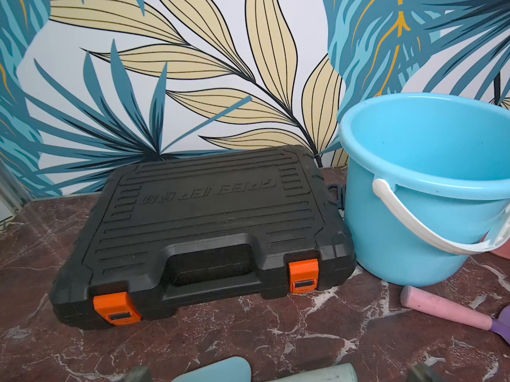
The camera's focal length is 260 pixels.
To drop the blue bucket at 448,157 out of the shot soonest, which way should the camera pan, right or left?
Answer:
Left.
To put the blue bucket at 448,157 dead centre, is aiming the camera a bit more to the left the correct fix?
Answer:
No.
